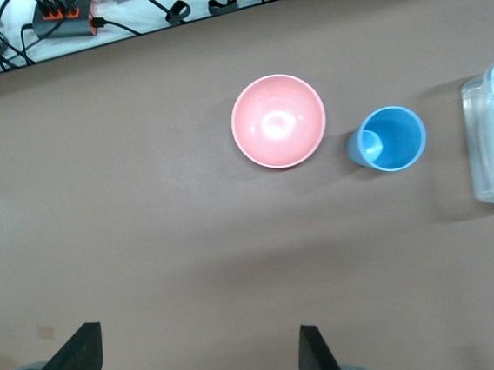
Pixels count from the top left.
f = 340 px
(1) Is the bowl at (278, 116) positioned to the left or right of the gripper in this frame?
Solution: right
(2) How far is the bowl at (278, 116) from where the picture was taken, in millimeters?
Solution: 531
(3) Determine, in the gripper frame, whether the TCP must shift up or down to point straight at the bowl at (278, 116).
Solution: up
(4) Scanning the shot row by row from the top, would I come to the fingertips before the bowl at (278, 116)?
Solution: no
